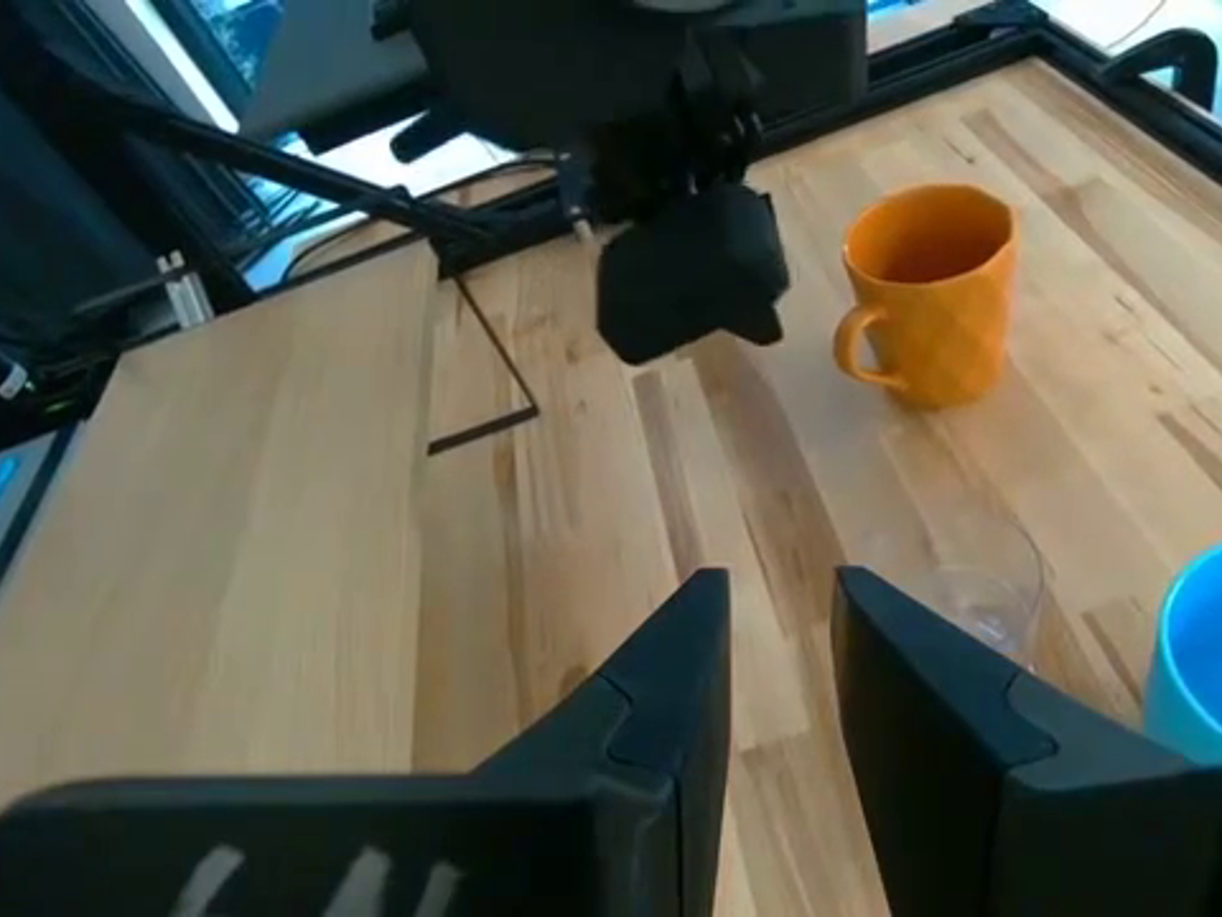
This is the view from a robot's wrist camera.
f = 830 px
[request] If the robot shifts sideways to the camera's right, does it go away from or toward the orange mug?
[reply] Toward
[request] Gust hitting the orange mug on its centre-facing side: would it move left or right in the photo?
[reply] Right
